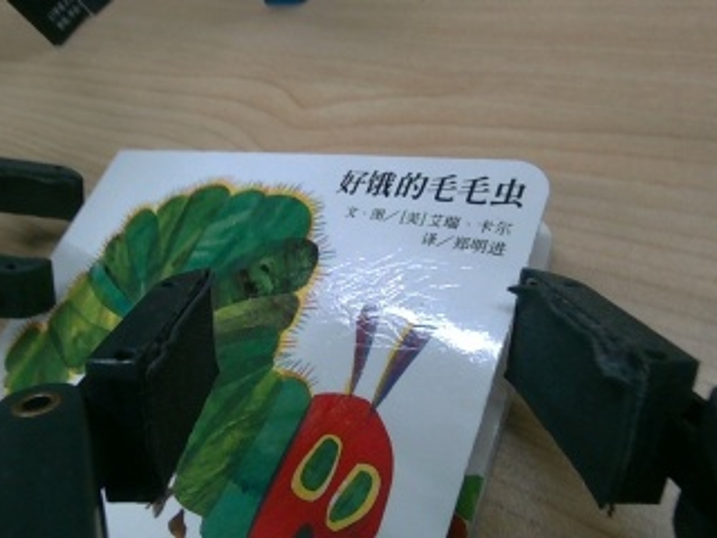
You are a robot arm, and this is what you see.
Order the spot at pixel <263, 227> and the spot at pixel <182, 415> by distance to the camera: which is closest? the spot at pixel <182, 415>
The spot at pixel <263, 227> is how far from the spot at pixel <193, 187> (cm)? 4.2 cm
Is the spot at pixel <406, 431> at a shallower depth than the spot at pixel <615, 346>? (yes/no) no
Need the farther of the spot at pixel <202, 41> and the spot at pixel <28, 305> from the camera. the spot at pixel <202, 41>
If I'm looking through this camera, how far away is the spot at pixel <193, 187> (cm)? 17.6 cm
Measure how far the spot at pixel <28, 305> and the spot at pixel <615, 346> are from each other. I need it in cm. 17.8 cm
